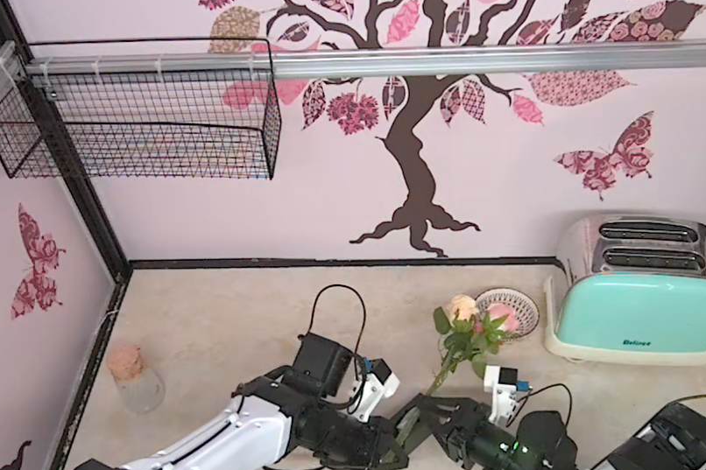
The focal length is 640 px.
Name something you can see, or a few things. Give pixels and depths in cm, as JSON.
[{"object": "glass jar with cork", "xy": [141, 389], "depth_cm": 98.8}, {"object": "mint green toaster", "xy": [625, 301], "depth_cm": 100.6}]
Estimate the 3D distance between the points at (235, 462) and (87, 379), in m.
0.69
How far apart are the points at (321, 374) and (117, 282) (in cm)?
72.3
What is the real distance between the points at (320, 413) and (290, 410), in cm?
6.7
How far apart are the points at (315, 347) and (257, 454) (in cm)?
16.9
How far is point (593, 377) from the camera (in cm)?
106.9
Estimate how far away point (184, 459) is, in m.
0.52
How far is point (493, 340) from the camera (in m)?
1.02
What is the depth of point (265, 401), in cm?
64.2
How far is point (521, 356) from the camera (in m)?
1.09
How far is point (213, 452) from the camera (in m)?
0.55
